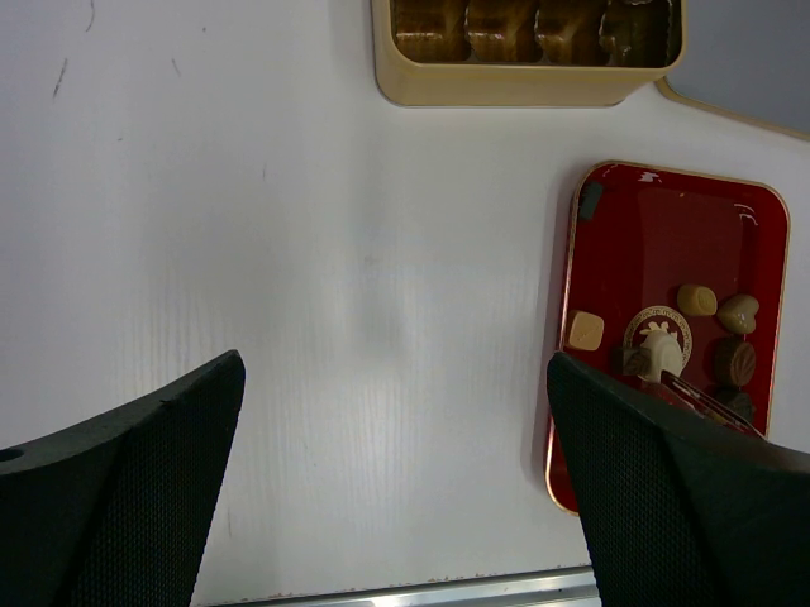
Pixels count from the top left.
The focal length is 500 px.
[request] How far left or right should I steer the arm to line up with the chocolate at pixel (735, 357), in m? A rough figure will do. Answer in JSON. Count left as positive.
[reply] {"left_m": -0.24}
[request] How far left or right should I steer the arm to line up with the red tray at pixel (667, 228), in m? A rough figure will do. Answer in JSON. Positive means left.
[reply] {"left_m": -0.19}
